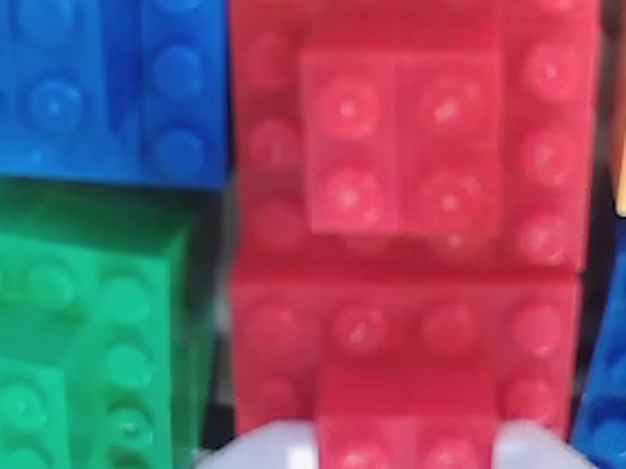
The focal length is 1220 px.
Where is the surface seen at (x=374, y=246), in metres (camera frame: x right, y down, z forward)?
(0.006, 0.001, 0.114)

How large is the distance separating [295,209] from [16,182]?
37 mm

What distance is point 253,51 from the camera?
10.6cm

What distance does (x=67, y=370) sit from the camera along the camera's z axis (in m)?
0.115

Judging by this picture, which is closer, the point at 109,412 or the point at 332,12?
the point at 332,12

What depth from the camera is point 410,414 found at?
105 millimetres

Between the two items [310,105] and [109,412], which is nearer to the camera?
[310,105]

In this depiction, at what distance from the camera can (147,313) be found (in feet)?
0.392

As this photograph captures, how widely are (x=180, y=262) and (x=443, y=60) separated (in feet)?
0.135

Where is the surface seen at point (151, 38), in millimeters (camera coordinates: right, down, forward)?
(-15, -17, 107)

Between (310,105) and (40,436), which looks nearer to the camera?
(310,105)

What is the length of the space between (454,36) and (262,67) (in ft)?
0.063

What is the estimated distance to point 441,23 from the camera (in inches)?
3.85

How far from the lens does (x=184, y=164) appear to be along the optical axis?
11.1 centimetres

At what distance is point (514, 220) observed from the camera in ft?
0.361

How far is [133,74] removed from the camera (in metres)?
0.107

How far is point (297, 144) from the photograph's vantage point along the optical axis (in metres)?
0.110

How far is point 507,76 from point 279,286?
0.028 metres

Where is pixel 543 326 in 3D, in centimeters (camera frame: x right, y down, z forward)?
(2.1, 0.8, 11.0)

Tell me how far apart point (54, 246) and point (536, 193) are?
47 mm
